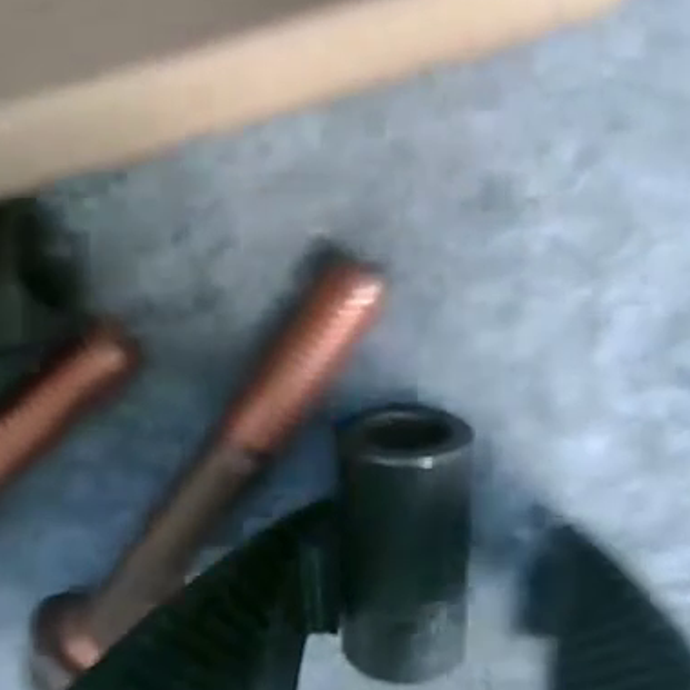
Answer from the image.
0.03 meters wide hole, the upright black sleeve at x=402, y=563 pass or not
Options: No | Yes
Yes
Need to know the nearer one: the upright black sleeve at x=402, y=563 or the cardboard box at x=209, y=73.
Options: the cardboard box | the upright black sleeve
the cardboard box
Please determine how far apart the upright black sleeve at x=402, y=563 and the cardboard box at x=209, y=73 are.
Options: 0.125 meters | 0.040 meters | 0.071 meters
0.071 meters
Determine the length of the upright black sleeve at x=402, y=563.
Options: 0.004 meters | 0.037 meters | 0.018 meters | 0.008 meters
0.037 meters
